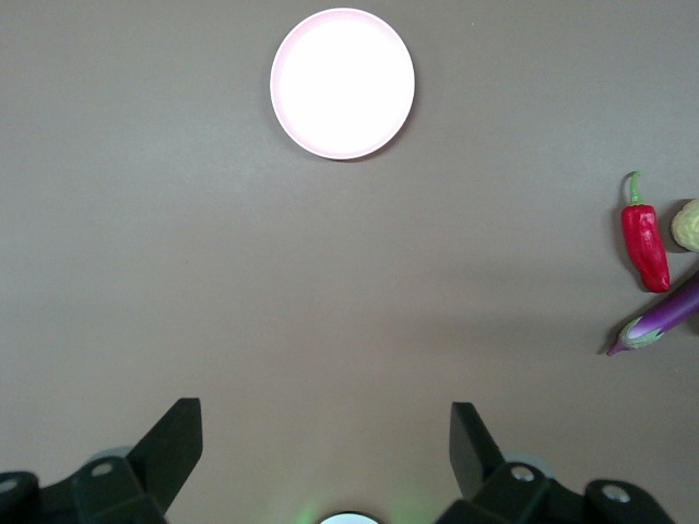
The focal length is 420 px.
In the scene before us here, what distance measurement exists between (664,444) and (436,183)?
1.774ft

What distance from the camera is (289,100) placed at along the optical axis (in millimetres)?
592

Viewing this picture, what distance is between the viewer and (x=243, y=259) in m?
0.648

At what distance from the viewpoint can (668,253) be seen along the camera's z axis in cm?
61.1

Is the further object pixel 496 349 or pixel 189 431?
pixel 496 349

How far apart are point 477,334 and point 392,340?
0.426 ft

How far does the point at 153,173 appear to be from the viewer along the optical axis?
0.635 metres

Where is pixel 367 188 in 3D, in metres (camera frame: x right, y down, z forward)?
(0.021, -0.115, 0.620)

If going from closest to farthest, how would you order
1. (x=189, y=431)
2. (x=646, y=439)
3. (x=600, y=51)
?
(x=189, y=431) → (x=600, y=51) → (x=646, y=439)

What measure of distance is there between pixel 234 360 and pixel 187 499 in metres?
0.269

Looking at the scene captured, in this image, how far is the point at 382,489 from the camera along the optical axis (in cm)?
69.3

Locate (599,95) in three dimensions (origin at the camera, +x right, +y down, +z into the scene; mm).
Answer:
(342, -238, 583)

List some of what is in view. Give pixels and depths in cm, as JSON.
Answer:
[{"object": "chili", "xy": [647, 243], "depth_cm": 57.5}, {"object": "pale pink plate", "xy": [342, 84], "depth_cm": 59.2}]

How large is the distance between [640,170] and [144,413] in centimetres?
85.0

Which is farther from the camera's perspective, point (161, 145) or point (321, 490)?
point (321, 490)

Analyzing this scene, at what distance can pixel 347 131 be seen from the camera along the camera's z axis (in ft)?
1.971

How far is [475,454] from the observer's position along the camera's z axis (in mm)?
118

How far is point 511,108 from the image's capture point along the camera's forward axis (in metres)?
0.592
